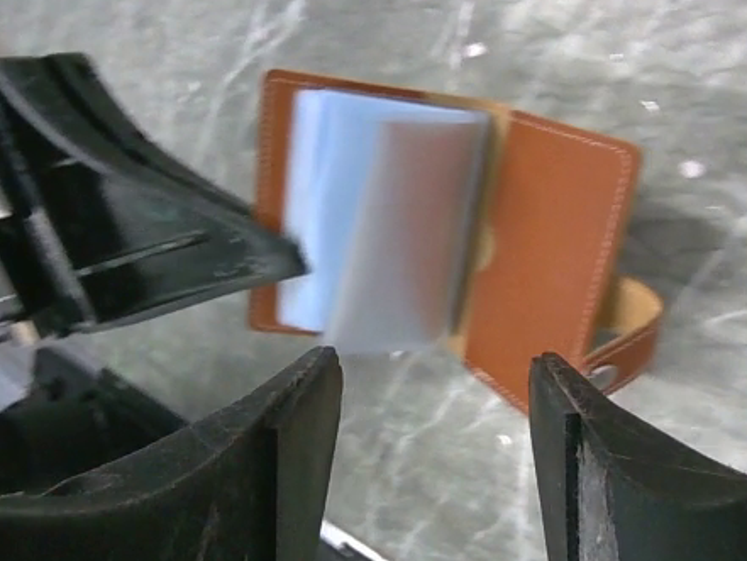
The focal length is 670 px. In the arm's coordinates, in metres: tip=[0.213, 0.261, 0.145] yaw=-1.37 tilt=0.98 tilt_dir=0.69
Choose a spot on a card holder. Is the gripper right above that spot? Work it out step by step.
Card holder: at (542, 290)
Where the gripper would land: (597, 321)
Error right in the image ≈ -0.021 m
Error up in the image ≈ 0.008 m
Image right, in the arm's axes = (cos(yaw), sin(yaw)) = (cos(-1.37), sin(-1.37)) = (0.199, -0.980)
Image up, in the arm's axes = (-sin(yaw), cos(yaw)) = (0.980, 0.199)
Move = error right · image right + error up · image up = -0.021 · (0.199, -0.980) + 0.008 · (0.980, 0.199) = (0.004, 0.022) m
New position = tip + move = (0.213, 0.261) + (0.004, 0.022) = (0.217, 0.283) m
Length of the move = √(0.004² + 0.022²) = 0.022 m
Lined up (within 0.02 m)? 0.022 ≥ 0.02, so no
